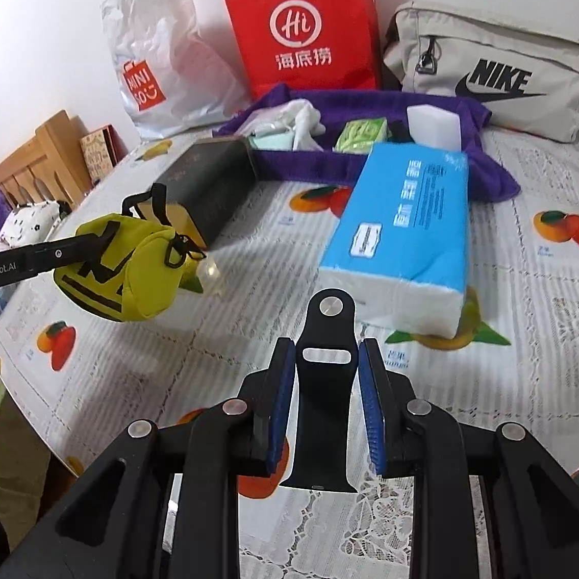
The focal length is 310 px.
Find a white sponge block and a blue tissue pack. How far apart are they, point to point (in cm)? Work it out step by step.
White sponge block: pixel (432, 126), depth ~ 28.9 cm
Blue tissue pack: pixel (395, 253), depth ~ 17.9 cm
Offset in the image plane ~ 15.4 cm
Depth offset = 28.9 - 17.9 = 11.0 cm
Total distance = sqrt(offset in the image plane**2 + depth offset**2) = sqrt(15.4**2 + 11.0**2) = 18.9 cm
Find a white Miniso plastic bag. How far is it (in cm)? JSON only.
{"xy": [177, 84], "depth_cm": 41.7}
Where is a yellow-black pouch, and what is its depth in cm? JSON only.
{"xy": [131, 282], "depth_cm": 15.9}
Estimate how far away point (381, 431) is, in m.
0.073
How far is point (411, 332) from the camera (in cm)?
20.5
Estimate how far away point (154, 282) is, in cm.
17.3
